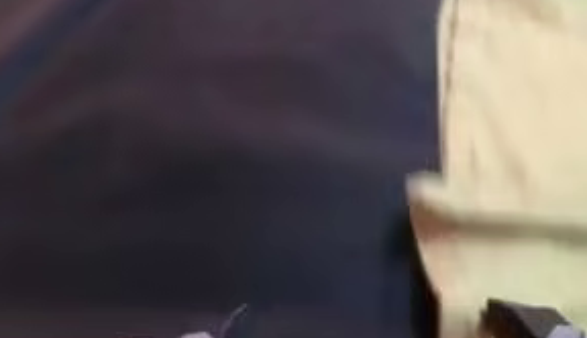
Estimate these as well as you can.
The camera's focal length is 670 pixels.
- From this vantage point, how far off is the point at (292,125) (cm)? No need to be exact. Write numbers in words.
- Thirty-seven centimetres
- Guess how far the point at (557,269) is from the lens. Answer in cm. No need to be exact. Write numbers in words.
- Twenty-eight centimetres
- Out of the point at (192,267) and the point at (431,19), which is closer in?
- The point at (192,267)
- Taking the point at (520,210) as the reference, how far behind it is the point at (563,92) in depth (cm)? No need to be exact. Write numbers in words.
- Seven centimetres
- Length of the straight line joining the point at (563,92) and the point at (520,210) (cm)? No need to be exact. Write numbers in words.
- Eleven centimetres
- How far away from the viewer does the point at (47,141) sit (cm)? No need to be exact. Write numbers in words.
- Thirty-seven centimetres
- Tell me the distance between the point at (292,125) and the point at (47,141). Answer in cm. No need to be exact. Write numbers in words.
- Thirteen centimetres
